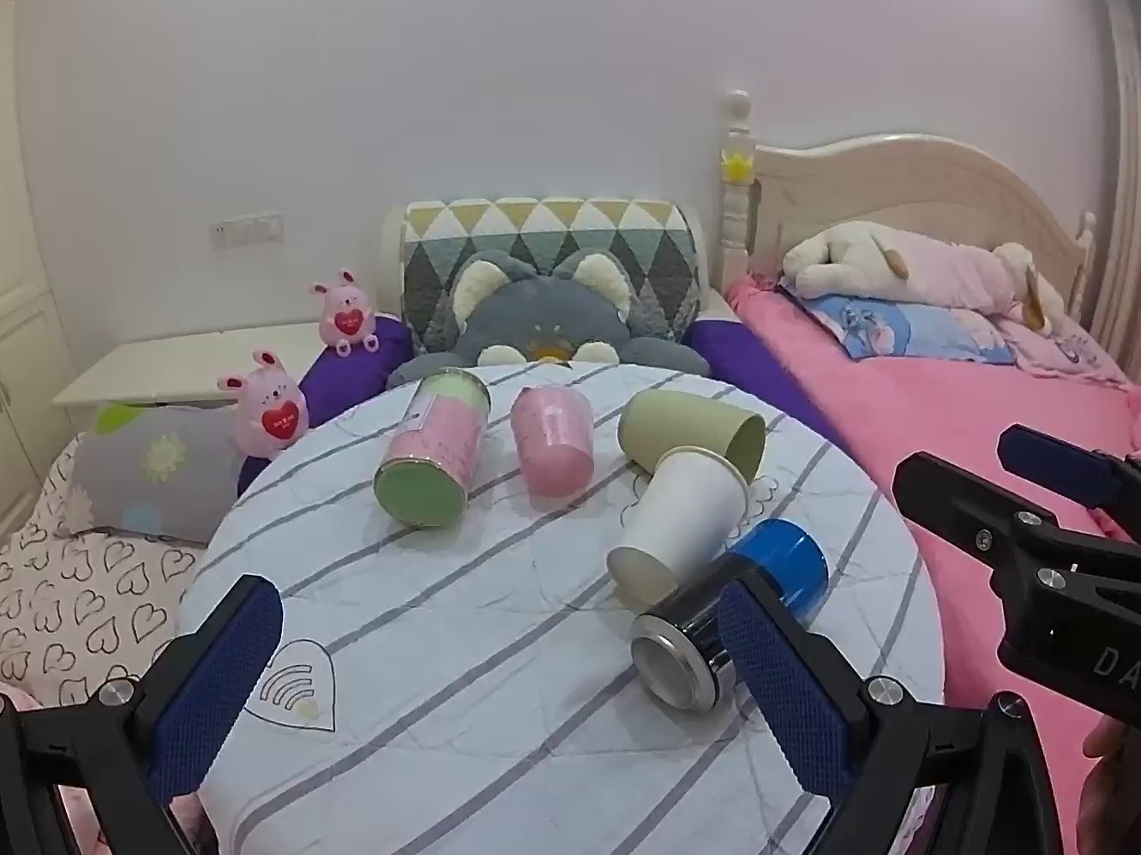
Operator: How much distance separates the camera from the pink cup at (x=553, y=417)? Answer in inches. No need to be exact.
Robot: 16 inches
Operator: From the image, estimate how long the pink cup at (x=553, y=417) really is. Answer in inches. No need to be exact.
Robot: 3 inches
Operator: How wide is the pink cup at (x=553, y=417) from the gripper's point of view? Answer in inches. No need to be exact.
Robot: 2 inches
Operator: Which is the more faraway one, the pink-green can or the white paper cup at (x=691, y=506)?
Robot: the pink-green can
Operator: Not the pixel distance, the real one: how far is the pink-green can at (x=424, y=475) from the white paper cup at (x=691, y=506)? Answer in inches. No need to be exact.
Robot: 7 inches
